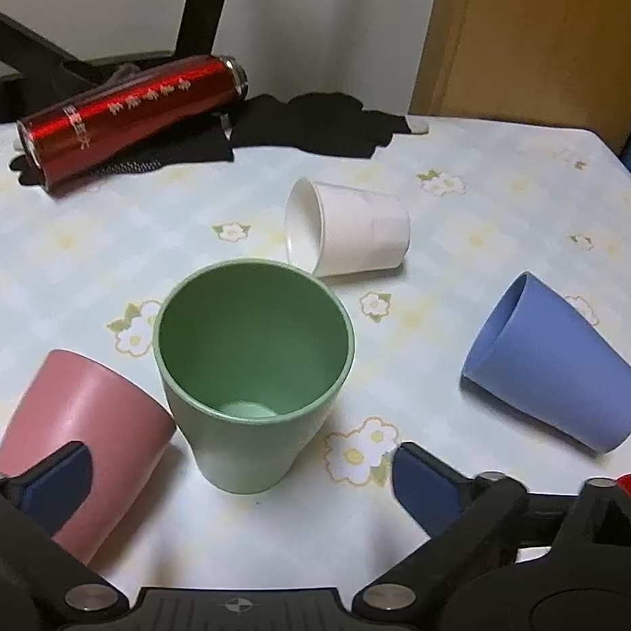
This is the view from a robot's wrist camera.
Does a push to the right in the image carry the blue cup at pixel x=536, y=355 away from or toward the pink cup at pixel x=74, y=398?
=> Away from
Is it correct to say that the pink cup at pixel x=74, y=398 sits nearer to the camera than the white cup at pixel x=341, y=230?
=> Yes
Which side of the photo, top or bottom, should a crop start from so that the red flask at pixel x=78, y=132 disappears before the white cup at pixel x=341, y=230?
=> Top
Supposing the image were spun a quarter turn four times, would the green cup at pixel x=255, y=343 lie to the left or right of the blue cup at pixel x=536, y=355?
=> Left
Which side of the green cup at pixel x=255, y=343, left or right from the camera's view, can a gripper come in from sideways with no risk of bumping the pink cup at pixel x=74, y=398?
=> Right
